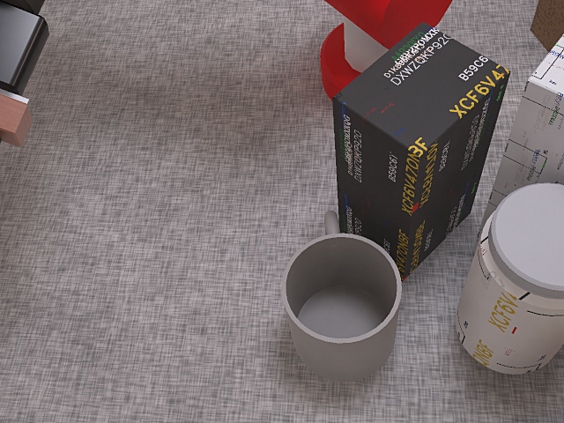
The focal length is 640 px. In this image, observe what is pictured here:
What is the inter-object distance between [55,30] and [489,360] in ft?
1.853

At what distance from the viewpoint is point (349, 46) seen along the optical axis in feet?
1.879

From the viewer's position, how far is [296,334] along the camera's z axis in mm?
437

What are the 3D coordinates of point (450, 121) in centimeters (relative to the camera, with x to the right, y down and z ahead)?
(10.0, -5.3, 37.8)

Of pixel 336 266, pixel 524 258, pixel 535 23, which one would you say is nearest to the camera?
pixel 524 258

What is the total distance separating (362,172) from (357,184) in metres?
0.021

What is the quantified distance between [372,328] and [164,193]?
8.83 inches

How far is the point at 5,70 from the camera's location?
0.382 m

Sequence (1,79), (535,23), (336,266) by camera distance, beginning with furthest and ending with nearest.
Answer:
(535,23) → (336,266) → (1,79)

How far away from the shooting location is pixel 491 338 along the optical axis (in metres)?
0.425

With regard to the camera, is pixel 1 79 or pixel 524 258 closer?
pixel 524 258

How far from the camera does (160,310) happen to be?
521 millimetres

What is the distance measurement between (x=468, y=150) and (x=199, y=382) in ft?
0.853

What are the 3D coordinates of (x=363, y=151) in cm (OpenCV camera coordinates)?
(5.3, -3.9, 41.4)

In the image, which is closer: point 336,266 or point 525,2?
point 336,266

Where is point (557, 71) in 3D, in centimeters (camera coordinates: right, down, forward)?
(15.0, -7.6, 35.0)

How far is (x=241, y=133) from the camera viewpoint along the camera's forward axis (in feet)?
1.996

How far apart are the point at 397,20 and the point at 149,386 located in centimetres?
34.1

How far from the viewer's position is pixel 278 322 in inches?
19.90

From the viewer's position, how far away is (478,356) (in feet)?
1.507

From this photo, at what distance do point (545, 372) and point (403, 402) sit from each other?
10.5 cm

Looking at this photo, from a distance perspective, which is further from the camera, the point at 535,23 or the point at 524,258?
the point at 535,23

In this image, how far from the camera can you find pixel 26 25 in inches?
15.37
